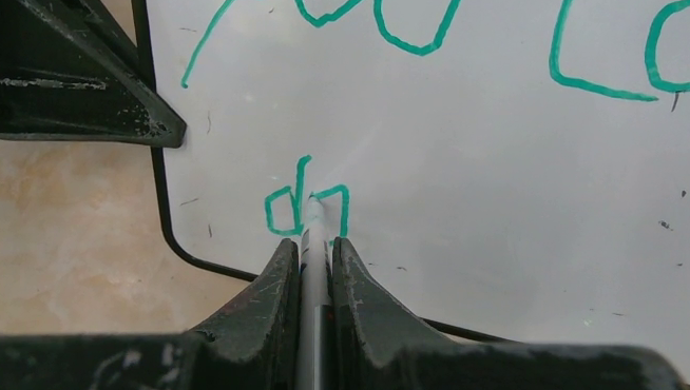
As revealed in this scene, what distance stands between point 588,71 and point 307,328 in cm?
12.5

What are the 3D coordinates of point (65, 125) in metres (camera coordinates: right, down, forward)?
(-0.120, -0.030, 0.190)

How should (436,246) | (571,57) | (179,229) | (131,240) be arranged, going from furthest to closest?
(131,240), (179,229), (436,246), (571,57)

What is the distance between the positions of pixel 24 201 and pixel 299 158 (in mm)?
190

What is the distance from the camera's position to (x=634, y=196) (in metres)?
0.171

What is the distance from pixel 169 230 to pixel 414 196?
129mm

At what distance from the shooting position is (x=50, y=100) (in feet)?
0.608

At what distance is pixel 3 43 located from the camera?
0.582 ft

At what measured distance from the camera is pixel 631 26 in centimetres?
14.3

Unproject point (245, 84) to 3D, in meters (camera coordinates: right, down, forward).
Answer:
(-0.041, -0.045, 0.184)

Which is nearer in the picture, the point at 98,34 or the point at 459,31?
the point at 459,31

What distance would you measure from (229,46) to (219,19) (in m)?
0.011

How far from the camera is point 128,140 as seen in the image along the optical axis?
0.642 feet

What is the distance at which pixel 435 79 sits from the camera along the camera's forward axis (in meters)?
0.165

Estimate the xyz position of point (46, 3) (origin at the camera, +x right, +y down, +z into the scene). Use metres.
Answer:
(-0.116, -0.074, 0.171)

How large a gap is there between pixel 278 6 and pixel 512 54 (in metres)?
0.084

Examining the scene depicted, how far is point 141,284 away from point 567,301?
217 millimetres

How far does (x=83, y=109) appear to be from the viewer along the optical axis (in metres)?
0.188

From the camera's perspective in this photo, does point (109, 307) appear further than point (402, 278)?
Yes

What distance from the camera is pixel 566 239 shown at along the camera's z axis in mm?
187

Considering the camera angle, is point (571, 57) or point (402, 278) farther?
point (402, 278)

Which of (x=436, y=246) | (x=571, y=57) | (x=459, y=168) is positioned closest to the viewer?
(x=571, y=57)

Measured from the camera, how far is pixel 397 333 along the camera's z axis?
7.6 cm
